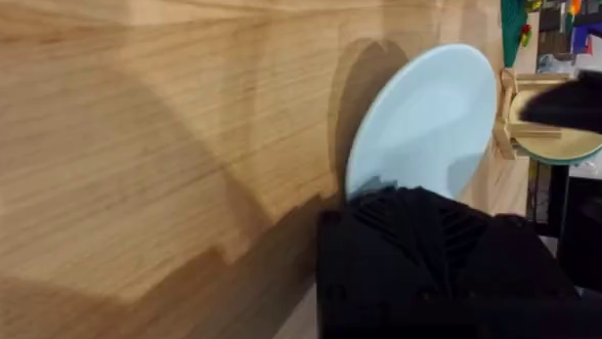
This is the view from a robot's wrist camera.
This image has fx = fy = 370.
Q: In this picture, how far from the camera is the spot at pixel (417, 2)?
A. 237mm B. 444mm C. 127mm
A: A
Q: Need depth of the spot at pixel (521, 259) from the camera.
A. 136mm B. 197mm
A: A
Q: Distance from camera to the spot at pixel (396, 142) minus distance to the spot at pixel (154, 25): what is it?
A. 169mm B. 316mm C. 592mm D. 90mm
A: D
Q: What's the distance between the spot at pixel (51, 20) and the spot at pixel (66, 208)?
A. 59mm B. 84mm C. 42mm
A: C
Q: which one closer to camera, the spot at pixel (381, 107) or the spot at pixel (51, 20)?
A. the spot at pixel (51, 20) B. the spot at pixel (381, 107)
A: A
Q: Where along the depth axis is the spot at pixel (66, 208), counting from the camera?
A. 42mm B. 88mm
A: B
